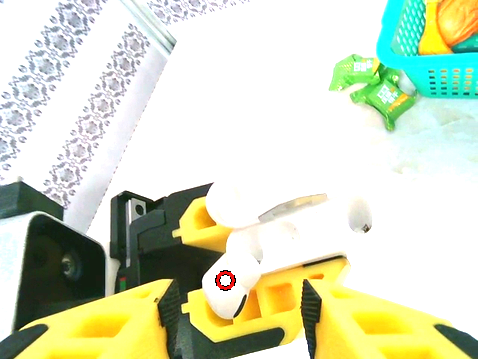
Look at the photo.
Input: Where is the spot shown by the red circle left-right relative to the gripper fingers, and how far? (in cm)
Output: 0.5cm to the left
